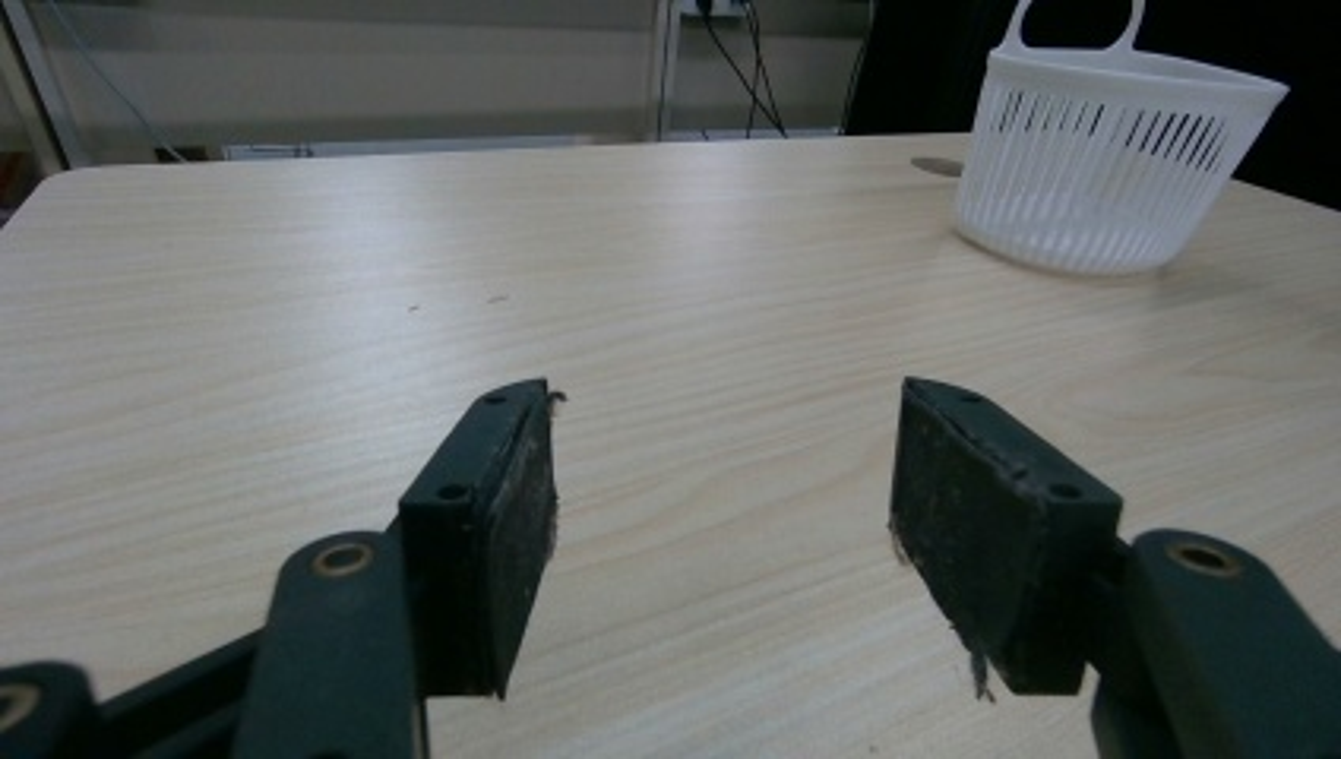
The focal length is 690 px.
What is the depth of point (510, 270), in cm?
30.9
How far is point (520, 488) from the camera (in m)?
0.084
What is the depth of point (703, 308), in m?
0.298
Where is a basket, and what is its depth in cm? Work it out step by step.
Position in the image: (1111, 162)
Opposite edges: (985, 78), (1206, 208)
Size in pixels = √((1206 − 985)² + (208 − 78)²) = 256 px
Actual size ≈ 13.1 cm
Depth = focal length × actual size ÷ size in pixels = 690 × 13.1 ÷ 256 = 35.3 cm
